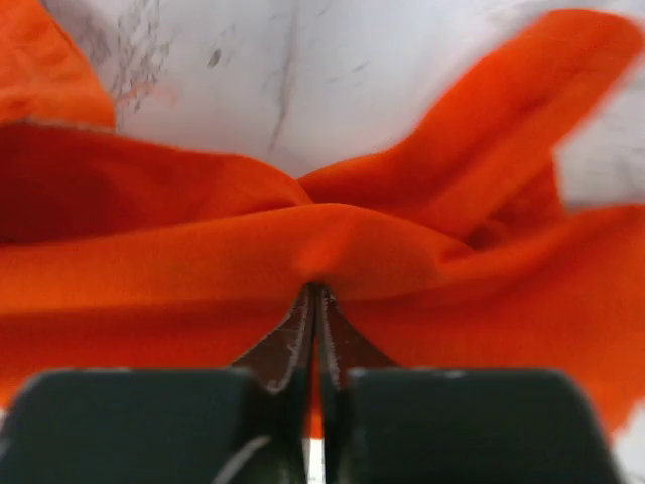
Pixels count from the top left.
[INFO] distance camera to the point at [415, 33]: 142 mm
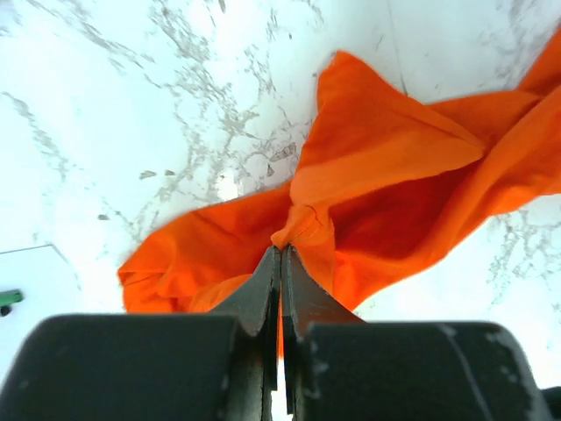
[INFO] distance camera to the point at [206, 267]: 296 mm
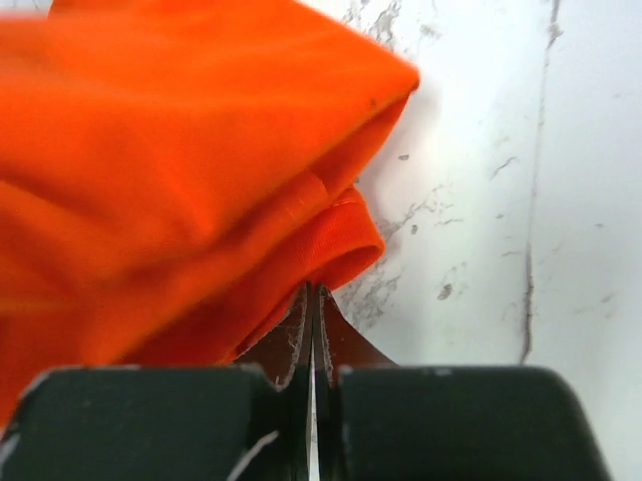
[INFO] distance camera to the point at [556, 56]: 164 mm
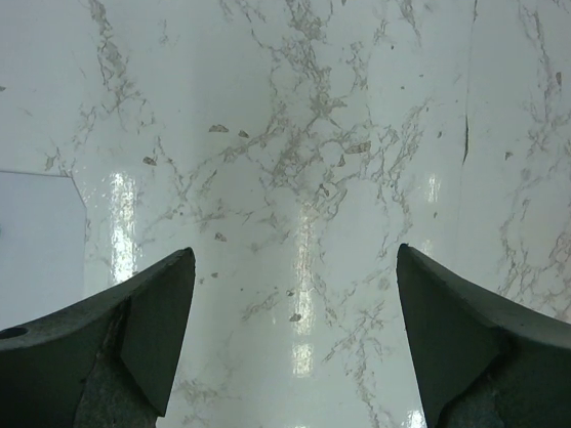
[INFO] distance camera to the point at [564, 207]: 432 mm
